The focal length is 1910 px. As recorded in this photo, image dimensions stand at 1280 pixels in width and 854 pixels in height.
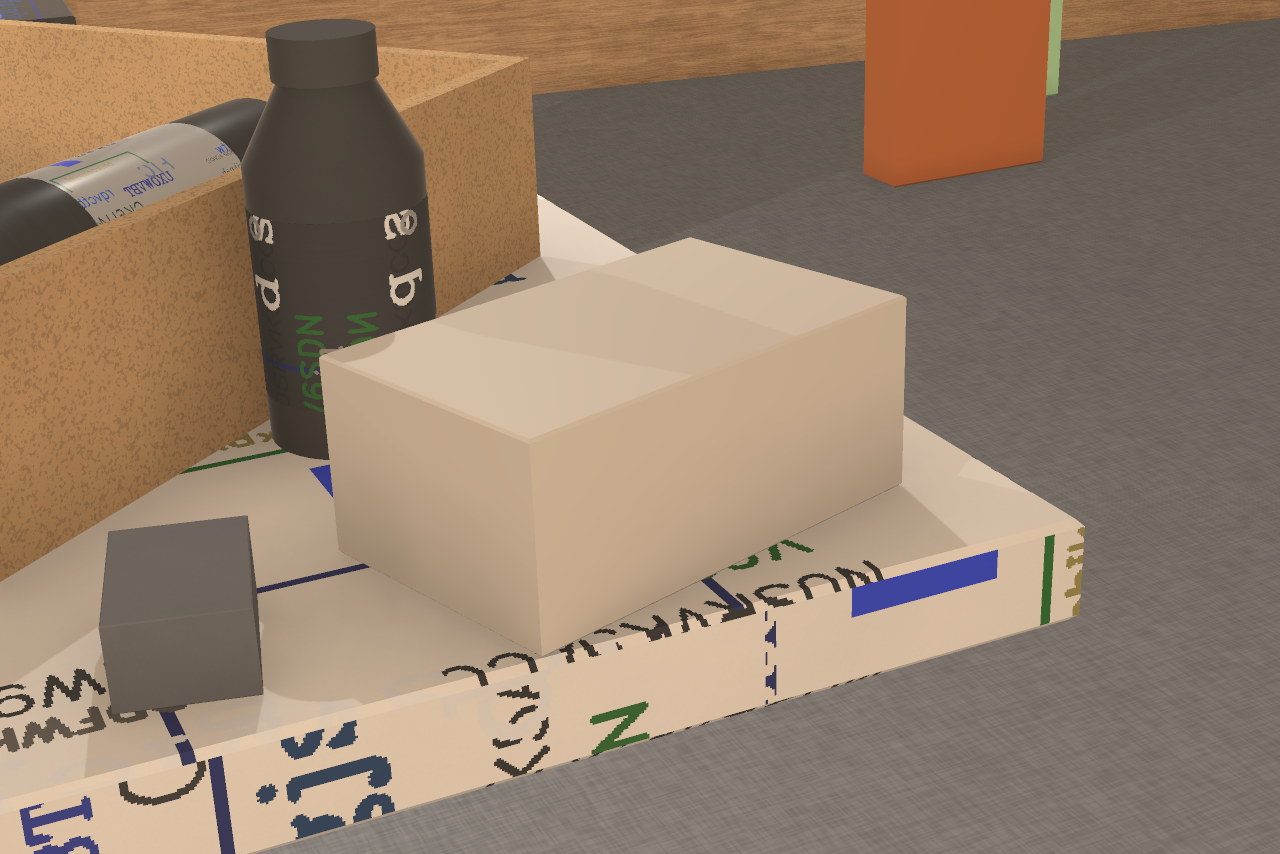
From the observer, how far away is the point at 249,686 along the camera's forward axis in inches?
16.73

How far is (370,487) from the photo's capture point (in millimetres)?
470

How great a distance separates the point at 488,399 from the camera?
43.9 cm

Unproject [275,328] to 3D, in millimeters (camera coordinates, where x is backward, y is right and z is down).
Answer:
(-538, -103, -28)

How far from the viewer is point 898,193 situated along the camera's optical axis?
311.1 centimetres

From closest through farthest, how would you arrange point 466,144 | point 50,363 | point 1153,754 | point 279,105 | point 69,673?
1. point 69,673
2. point 50,363
3. point 279,105
4. point 466,144
5. point 1153,754

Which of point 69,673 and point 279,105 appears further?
point 279,105

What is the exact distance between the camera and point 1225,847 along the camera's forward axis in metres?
1.448

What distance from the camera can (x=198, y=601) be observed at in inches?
16.59

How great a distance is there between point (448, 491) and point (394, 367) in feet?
0.118

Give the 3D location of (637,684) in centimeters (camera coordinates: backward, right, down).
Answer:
(-45.0, -0.1, 6.1)

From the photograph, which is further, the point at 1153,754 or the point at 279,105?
the point at 1153,754

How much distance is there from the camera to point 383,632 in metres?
0.452

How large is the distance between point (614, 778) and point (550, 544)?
1.161 metres

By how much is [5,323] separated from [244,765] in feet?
0.445

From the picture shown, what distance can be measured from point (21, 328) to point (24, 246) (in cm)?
10.6

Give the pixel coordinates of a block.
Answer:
(180, 615)

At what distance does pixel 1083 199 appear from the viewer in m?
3.047
